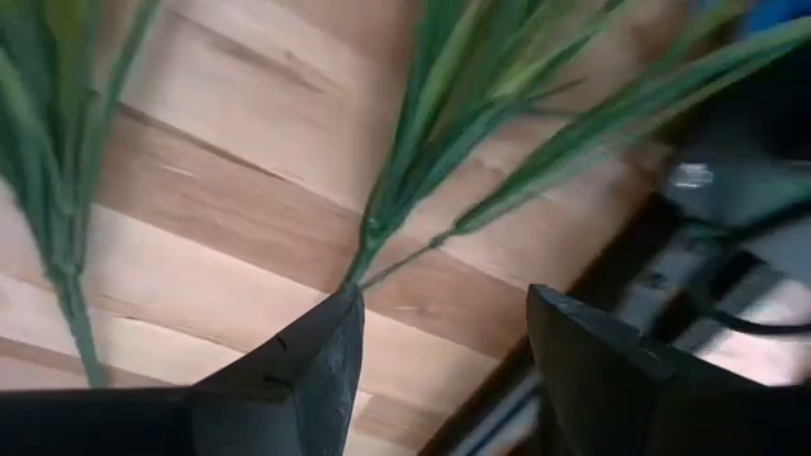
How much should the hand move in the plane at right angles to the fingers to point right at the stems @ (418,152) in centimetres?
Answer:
left: 0.9 centimetres / up: 2.8 centimetres
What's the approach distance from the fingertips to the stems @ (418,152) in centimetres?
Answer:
5.6 centimetres
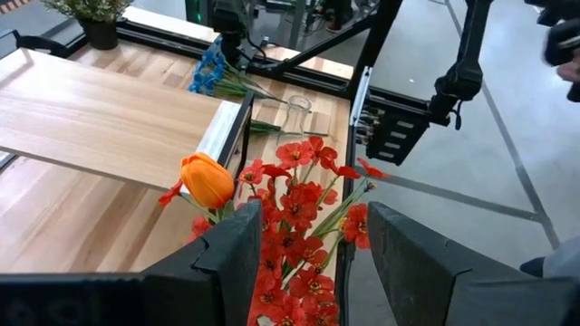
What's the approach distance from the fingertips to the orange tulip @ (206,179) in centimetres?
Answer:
9.6 centimetres
